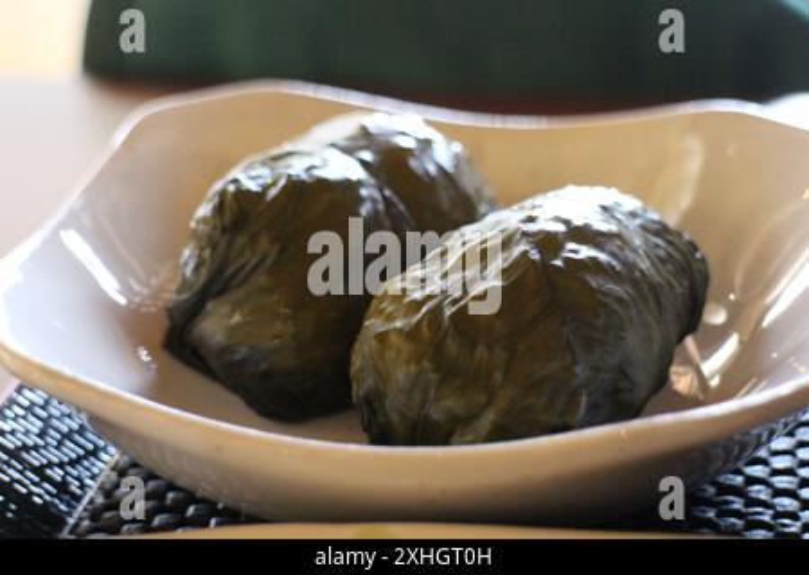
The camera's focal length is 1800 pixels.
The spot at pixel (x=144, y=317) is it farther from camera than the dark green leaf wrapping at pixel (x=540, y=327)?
Yes
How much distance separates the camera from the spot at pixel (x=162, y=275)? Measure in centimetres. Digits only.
42.0
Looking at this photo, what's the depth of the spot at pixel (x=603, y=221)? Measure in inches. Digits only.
14.0
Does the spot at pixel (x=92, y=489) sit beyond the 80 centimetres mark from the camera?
No
